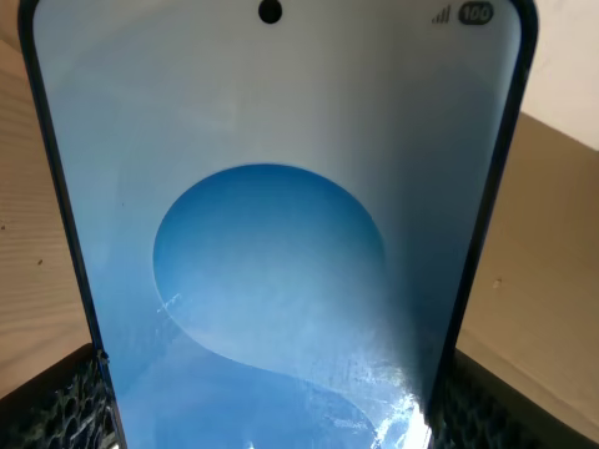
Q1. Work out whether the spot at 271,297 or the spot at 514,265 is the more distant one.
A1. spot at 514,265

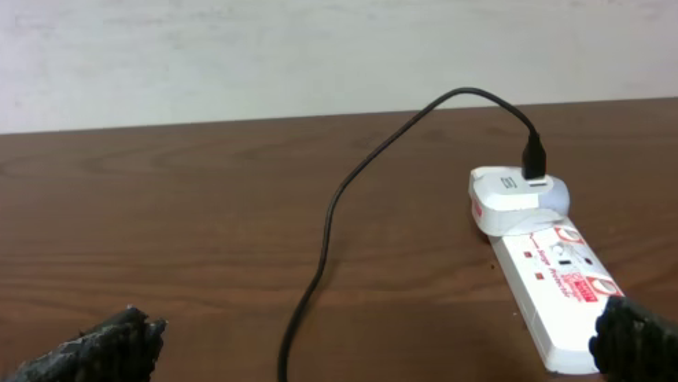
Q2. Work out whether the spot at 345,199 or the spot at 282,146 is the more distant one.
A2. spot at 282,146

